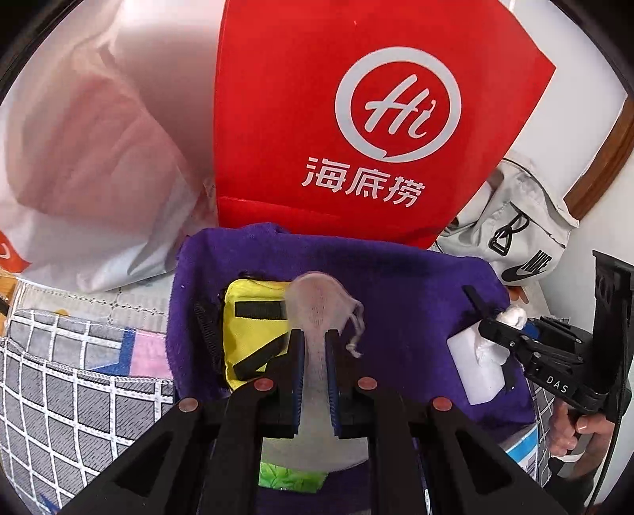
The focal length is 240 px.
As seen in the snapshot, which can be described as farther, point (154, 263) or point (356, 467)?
point (154, 263)

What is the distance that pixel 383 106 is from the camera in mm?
116

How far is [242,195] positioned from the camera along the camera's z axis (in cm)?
17.8

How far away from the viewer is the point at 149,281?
0.579 feet

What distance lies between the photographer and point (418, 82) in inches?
3.88

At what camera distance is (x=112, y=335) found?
142 mm

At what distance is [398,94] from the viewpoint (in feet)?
0.353

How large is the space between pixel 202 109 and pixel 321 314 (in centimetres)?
21.0

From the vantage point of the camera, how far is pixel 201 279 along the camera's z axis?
159 millimetres

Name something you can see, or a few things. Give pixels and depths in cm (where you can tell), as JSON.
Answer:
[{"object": "purple cloth", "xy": [396, 285], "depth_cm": 23.4}, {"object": "red paper bag", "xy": [357, 119], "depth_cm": 12.5}, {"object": "white plastic bag", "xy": [99, 159]}, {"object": "checked grey cover", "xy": [79, 396]}, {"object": "green tissue pack", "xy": [289, 477], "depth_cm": 10.4}, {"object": "yellow pouch", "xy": [254, 337], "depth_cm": 15.8}]

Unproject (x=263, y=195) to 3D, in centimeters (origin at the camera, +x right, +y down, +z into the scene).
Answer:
(-3.8, -6.1, 17.9)

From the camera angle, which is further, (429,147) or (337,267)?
(337,267)

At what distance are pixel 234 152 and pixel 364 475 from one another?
0.249 meters

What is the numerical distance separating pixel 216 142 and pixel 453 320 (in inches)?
10.83

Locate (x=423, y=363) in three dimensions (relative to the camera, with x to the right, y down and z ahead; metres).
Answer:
(0.103, 0.083, 0.201)

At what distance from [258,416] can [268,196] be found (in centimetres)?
15.7

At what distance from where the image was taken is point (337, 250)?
205 millimetres

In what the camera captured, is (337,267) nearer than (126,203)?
No
